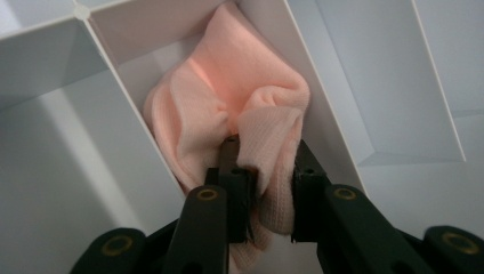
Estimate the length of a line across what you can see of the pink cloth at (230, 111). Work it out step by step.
Real size ≈ 6.6 cm
Edges: (194, 52), (293, 216)
Size in the image = √((293 − 194)² + (216 − 52)²) = 192 px
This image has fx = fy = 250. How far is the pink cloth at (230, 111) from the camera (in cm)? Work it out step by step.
Depth = focal length × real size / size in the image = 250 × 6.6 / 192 = 8.6 cm
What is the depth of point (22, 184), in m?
0.10
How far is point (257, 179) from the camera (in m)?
0.07
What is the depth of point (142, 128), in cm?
11.4
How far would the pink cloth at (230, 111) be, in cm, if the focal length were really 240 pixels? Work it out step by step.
Depth = focal length × real size / size in the image = 240 × 6.6 / 192 = 8.2 cm
